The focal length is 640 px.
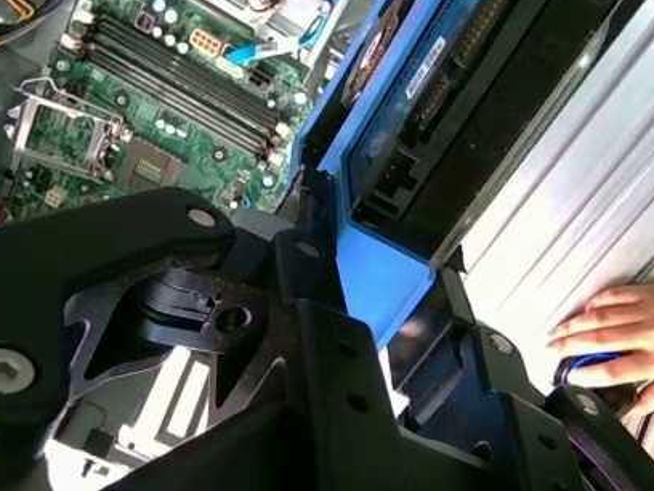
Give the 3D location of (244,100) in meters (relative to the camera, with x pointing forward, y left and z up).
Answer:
(0.433, 0.055, 0.097)

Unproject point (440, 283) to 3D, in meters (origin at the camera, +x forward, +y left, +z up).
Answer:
(0.138, -0.025, -0.008)

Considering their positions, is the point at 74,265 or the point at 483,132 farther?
the point at 483,132

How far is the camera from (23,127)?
16.93 inches

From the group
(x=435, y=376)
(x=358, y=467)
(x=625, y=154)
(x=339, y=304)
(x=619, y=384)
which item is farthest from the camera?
(x=619, y=384)

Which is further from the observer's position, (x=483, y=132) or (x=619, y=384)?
(x=619, y=384)

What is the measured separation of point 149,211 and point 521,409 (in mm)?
67

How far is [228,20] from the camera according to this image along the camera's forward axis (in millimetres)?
421

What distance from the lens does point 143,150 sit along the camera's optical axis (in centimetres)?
45.5

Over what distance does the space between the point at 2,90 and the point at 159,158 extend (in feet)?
0.35

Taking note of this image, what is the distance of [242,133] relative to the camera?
0.44m

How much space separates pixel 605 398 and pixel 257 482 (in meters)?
0.49

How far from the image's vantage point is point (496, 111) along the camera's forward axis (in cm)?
13.3

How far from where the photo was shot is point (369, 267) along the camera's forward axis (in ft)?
0.44

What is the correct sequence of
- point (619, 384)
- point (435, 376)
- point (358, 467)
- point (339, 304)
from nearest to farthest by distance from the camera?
point (358, 467) → point (339, 304) → point (435, 376) → point (619, 384)

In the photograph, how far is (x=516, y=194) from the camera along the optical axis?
0.47 meters

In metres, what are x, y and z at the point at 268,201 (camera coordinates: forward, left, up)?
(0.467, 0.043, 0.032)

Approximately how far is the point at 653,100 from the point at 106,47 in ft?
1.21

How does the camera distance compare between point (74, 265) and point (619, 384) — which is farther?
point (619, 384)

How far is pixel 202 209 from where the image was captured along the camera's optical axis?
4.37 inches

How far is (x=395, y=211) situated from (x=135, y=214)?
0.198 ft

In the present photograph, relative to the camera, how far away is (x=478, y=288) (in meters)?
0.51
